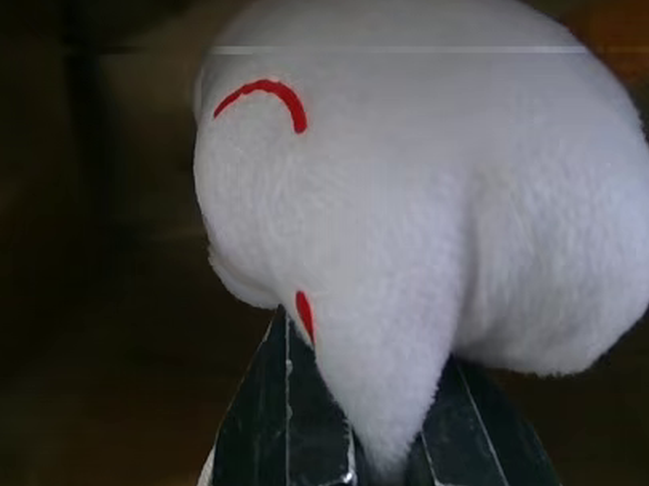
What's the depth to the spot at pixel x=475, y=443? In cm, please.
6.4cm.
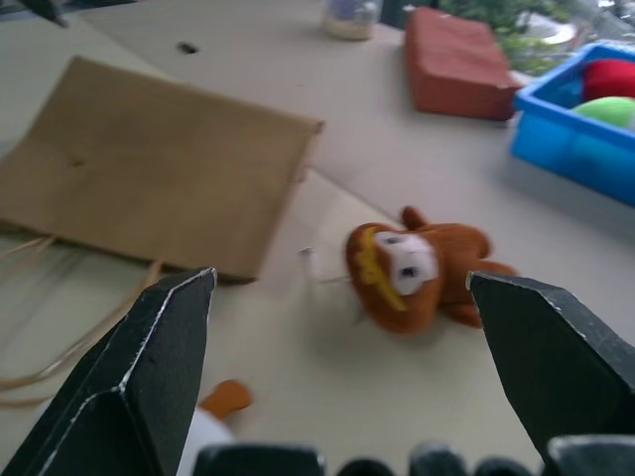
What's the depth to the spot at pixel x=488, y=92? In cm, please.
44.6cm.
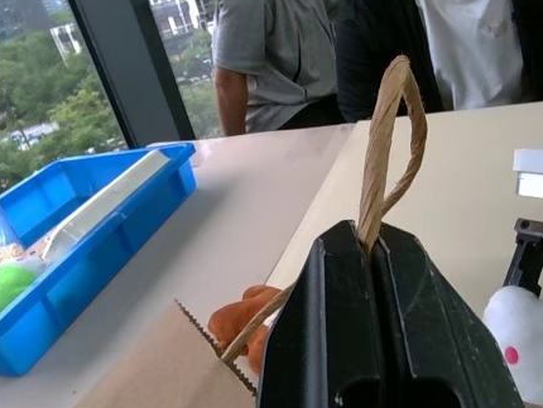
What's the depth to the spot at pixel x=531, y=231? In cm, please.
27.8cm.
